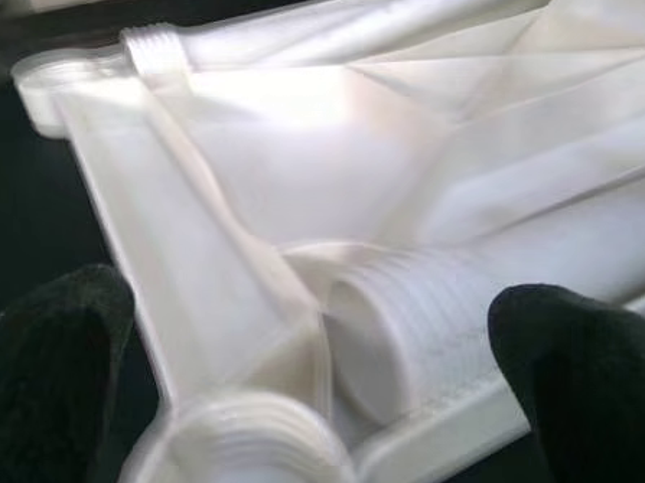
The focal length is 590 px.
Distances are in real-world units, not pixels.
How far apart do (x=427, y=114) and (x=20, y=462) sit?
303mm

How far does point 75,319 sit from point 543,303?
0.226 feet

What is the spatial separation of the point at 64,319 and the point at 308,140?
0.266 meters

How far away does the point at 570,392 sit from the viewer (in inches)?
3.28

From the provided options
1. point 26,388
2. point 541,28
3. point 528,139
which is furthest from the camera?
point 541,28

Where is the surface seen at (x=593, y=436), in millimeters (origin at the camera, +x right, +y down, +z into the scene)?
(34, 25, 79)

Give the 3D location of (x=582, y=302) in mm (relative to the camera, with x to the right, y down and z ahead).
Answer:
(37, 9, 88)

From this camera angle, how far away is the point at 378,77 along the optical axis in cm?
36.1

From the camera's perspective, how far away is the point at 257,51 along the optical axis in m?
0.388

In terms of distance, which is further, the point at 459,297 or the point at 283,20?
the point at 283,20

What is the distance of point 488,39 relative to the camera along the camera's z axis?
39.9 centimetres

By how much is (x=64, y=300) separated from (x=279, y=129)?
278 mm

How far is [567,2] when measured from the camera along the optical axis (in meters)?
0.437

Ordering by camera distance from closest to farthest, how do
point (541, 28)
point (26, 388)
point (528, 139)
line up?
point (26, 388) → point (528, 139) → point (541, 28)

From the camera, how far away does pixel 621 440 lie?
0.074 meters

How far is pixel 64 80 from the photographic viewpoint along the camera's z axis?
381mm

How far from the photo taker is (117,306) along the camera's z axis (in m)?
0.090

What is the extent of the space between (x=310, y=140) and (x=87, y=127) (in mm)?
145

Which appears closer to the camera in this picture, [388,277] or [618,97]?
[388,277]

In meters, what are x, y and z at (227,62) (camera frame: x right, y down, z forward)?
(-0.062, -0.116, 0.376)

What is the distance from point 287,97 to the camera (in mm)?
371

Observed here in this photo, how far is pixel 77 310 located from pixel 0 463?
25mm

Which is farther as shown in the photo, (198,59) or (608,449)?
(198,59)
